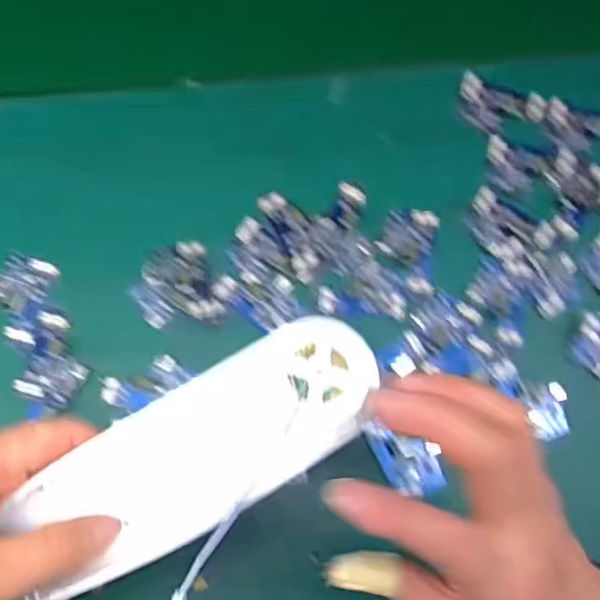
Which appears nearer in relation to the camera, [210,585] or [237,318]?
[210,585]

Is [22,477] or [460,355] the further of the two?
[460,355]

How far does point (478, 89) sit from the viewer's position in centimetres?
48.4

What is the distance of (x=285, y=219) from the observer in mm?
444

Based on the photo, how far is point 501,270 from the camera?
1.474ft

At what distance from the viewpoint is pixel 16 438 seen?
0.24 metres

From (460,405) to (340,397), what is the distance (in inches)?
1.99

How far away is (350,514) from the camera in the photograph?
22.0 centimetres

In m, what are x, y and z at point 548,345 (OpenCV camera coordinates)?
(0.161, 0.032, 0.435)

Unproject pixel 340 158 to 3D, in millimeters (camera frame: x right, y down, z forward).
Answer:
(27, -91, 477)

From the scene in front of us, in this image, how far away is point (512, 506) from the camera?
24.2cm

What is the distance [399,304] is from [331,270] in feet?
0.16

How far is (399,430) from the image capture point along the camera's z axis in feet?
0.80

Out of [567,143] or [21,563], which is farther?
[567,143]

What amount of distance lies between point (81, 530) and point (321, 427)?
10.2cm

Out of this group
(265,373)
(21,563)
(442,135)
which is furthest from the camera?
(442,135)

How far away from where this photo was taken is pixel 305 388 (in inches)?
10.58

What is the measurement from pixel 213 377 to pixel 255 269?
0.18 metres

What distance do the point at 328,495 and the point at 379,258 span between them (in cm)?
24.0

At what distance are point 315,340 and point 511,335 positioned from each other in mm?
204

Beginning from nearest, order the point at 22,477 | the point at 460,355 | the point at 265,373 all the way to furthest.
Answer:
1. the point at 22,477
2. the point at 265,373
3. the point at 460,355

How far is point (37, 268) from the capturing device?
0.42 m

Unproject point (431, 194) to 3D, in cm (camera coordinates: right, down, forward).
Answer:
(8.6, -6.5, 46.3)
